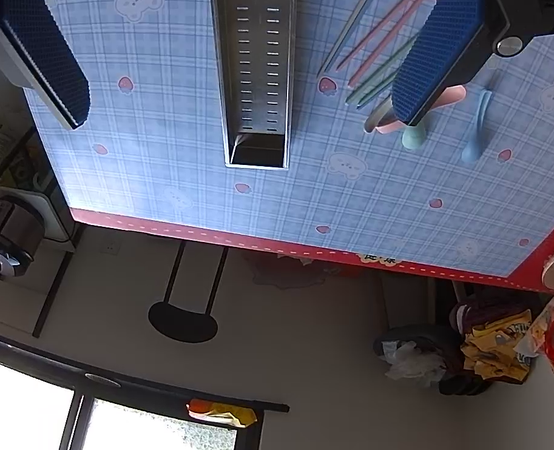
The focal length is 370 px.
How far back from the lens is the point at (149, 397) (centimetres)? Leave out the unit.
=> 132.2
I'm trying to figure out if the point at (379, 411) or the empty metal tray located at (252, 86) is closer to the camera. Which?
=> empty metal tray located at (252, 86)
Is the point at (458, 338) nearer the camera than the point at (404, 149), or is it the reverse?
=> point at (404, 149)
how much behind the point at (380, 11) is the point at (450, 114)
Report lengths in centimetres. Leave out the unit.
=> 10.2
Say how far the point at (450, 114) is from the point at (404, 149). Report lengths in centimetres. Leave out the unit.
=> 9.6
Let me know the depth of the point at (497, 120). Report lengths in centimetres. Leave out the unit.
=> 48.2
